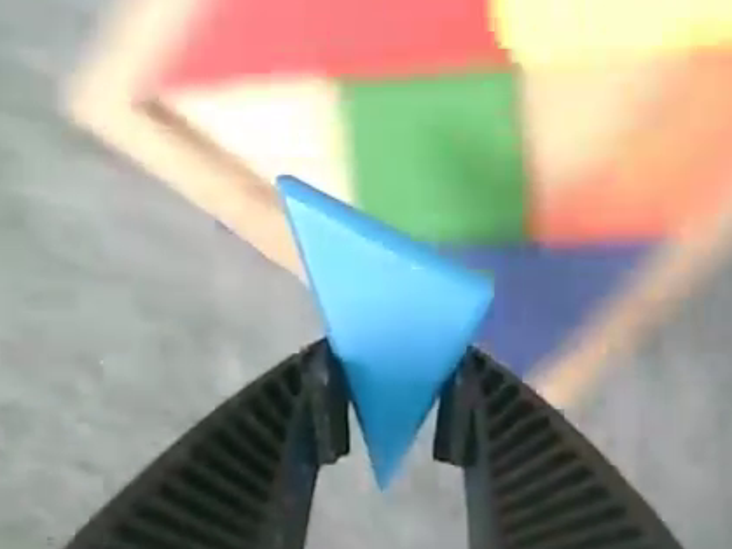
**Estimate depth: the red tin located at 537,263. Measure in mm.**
not in this picture

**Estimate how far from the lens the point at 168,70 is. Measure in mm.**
152 millimetres

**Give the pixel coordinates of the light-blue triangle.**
385,313

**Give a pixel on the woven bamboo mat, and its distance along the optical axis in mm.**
can't see any woven bamboo mat

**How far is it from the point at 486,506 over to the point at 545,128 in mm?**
87 millimetres

